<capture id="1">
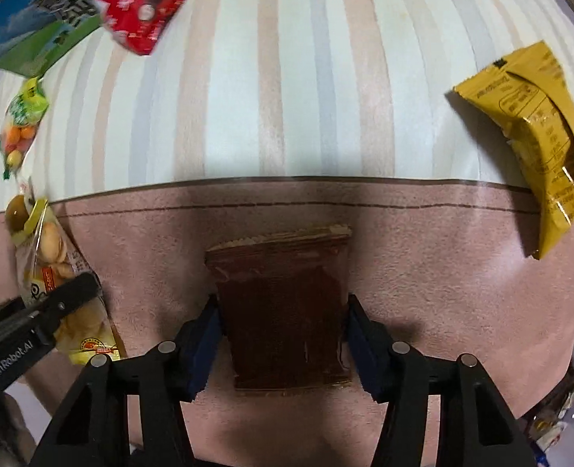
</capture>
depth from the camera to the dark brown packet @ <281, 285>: 11cm
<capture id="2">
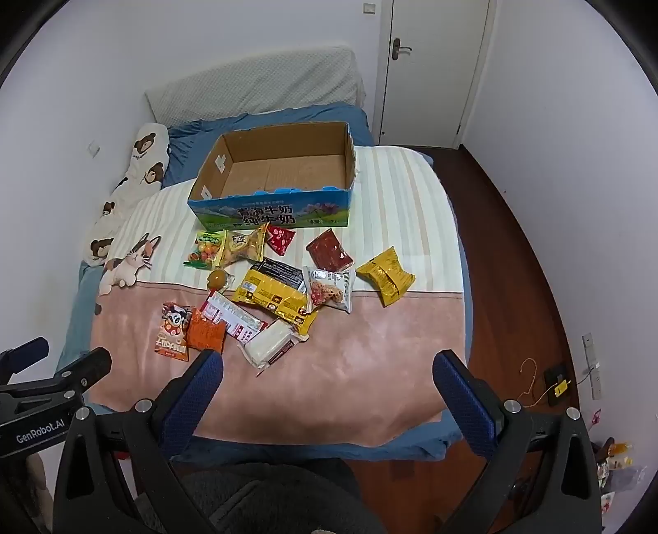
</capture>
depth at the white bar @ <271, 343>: 40cm
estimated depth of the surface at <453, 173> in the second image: 170cm
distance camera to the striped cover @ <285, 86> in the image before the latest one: 11cm
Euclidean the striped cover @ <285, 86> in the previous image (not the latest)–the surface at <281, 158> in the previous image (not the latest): 4cm
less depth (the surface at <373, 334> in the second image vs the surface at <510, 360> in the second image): the surface at <373, 334> in the second image
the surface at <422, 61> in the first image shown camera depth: 10cm
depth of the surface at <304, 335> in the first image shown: 11cm
